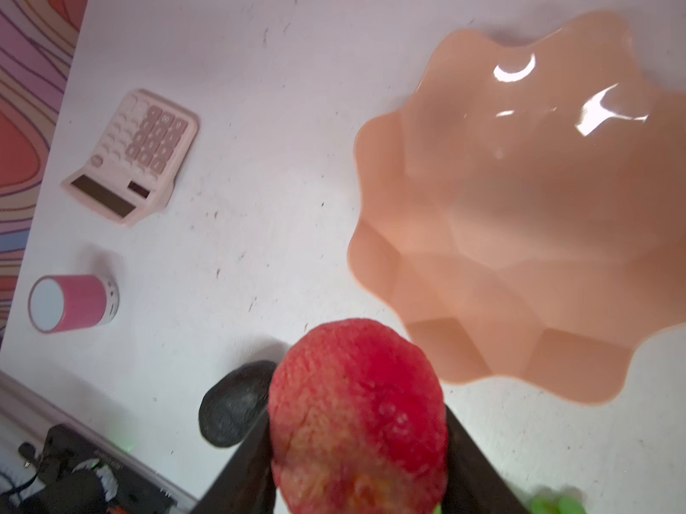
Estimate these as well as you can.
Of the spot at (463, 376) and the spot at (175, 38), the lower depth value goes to the spot at (463, 376).
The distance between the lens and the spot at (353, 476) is 64 millimeters.
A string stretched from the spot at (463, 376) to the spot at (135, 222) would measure 367 millimeters.
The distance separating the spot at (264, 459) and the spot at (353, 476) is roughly 21 millimeters.
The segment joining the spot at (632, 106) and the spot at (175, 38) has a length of 486 millimeters.
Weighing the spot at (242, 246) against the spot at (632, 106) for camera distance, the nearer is the spot at (632, 106).
